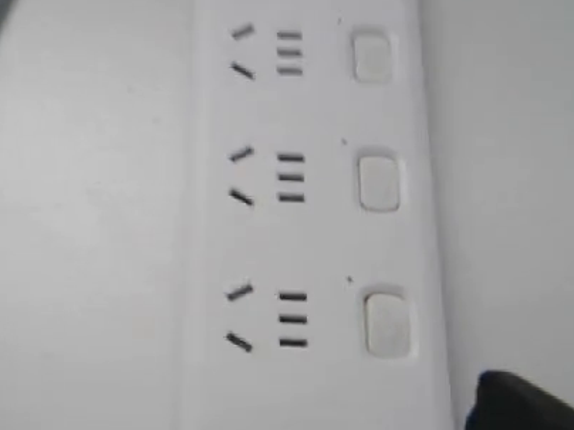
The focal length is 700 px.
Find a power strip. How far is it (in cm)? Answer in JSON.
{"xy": [318, 422], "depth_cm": 18.2}
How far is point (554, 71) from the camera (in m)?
0.248
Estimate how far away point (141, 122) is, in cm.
23.9
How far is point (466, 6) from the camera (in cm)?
25.7
